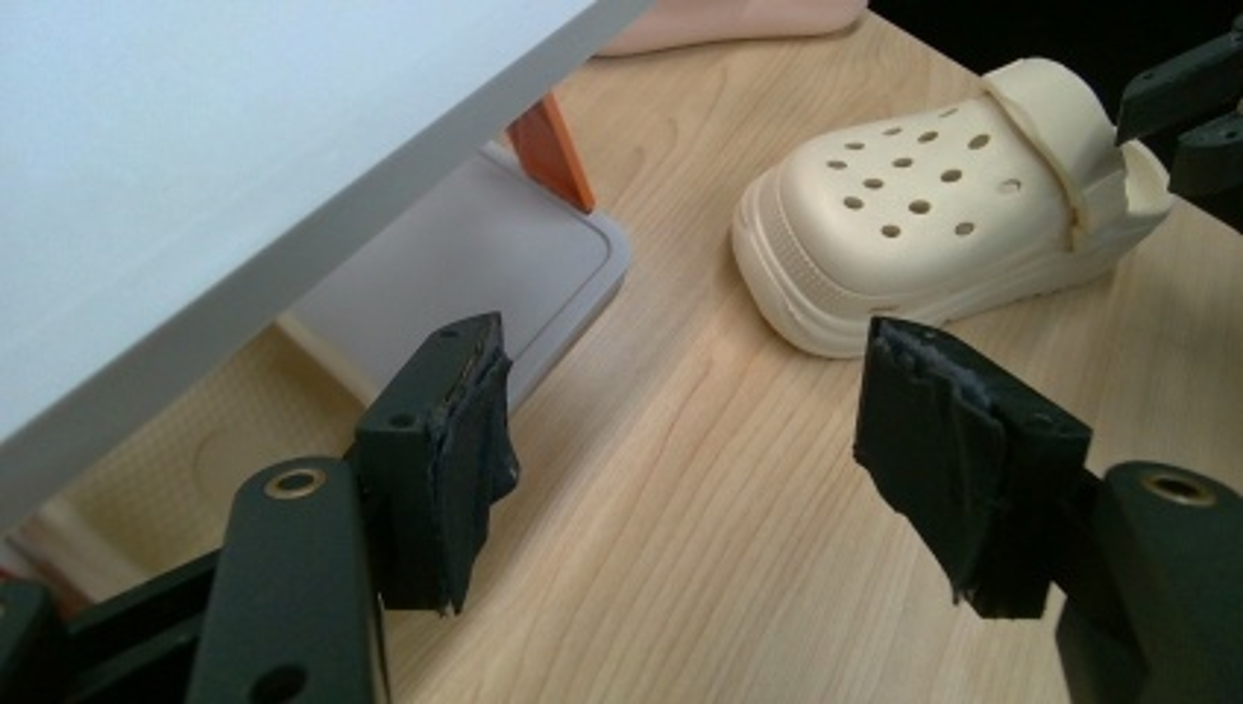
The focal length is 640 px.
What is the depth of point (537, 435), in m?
0.253
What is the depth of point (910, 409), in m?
0.091
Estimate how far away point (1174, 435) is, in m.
0.325
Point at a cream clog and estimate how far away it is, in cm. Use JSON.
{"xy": [939, 189], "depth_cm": 27.0}
